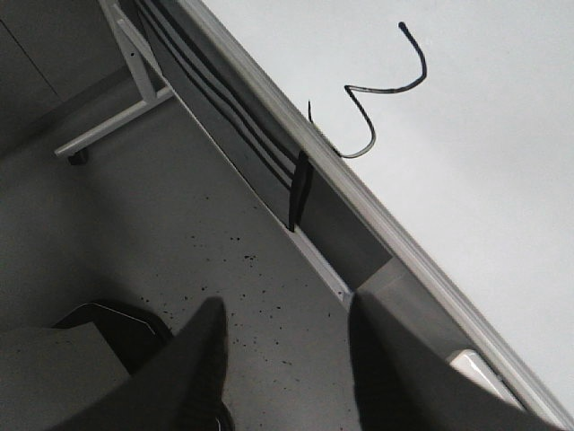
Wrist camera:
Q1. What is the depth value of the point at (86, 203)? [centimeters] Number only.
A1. 118.5

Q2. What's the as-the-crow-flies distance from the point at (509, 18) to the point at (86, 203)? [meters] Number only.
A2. 1.157

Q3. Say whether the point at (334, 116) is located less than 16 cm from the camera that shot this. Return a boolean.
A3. false

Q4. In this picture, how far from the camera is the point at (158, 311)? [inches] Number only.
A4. 43.2

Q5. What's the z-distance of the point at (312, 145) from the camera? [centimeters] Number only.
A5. 35.4

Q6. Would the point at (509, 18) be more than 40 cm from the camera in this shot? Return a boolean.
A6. false

